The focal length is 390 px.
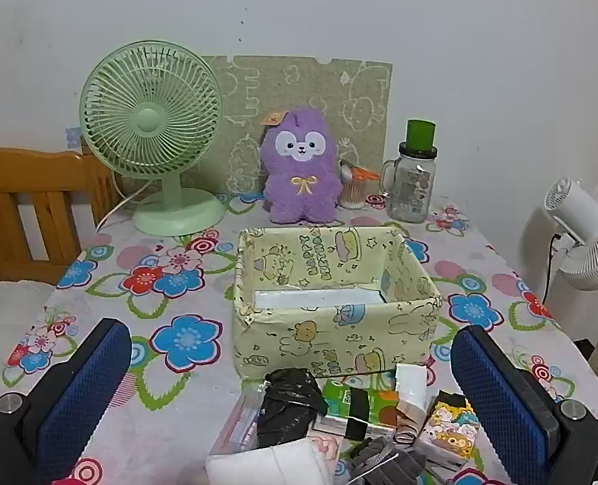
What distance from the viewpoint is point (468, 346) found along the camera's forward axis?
0.333 feet

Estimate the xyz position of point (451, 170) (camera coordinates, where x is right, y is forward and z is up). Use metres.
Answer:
(0.347, 0.818, 0.159)

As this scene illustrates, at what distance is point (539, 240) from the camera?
0.939m

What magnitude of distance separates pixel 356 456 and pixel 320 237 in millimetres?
263

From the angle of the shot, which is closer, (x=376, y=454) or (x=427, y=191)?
(x=376, y=454)

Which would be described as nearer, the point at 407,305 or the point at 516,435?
the point at 516,435

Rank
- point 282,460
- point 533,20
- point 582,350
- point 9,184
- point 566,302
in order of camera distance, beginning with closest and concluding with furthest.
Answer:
point 282,460
point 533,20
point 9,184
point 566,302
point 582,350

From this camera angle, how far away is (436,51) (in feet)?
2.243

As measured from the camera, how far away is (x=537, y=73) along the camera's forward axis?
2.331 feet

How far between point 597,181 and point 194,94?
1.078m

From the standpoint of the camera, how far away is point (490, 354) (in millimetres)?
92

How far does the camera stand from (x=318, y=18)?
2.102ft

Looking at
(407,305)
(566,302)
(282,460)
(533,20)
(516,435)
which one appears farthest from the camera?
(566,302)

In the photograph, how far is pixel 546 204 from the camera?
0.772 metres

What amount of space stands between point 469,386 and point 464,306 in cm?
43.3

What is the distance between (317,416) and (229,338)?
0.522 ft

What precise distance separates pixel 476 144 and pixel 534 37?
0.988 feet

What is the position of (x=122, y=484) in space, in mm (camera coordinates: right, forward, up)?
(-146, 256, -210)

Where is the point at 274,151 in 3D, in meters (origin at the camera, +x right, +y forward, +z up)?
(-0.044, 0.678, 0.163)

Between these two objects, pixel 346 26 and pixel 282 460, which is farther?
pixel 346 26

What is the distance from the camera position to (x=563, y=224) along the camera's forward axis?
74.0cm

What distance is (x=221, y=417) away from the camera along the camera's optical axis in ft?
1.102

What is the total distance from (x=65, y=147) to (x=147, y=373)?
590mm
